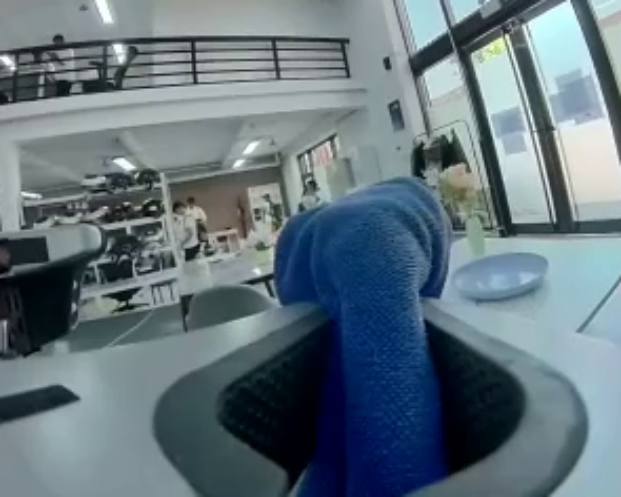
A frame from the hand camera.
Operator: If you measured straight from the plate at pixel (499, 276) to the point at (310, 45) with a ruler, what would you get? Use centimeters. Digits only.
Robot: 512
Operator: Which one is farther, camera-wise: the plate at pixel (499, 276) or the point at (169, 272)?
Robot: point at (169, 272)
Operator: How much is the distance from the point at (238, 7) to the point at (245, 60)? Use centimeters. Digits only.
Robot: 99
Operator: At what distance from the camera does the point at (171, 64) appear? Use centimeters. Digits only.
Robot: 404
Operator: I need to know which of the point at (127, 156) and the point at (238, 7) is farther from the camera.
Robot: point at (127, 156)
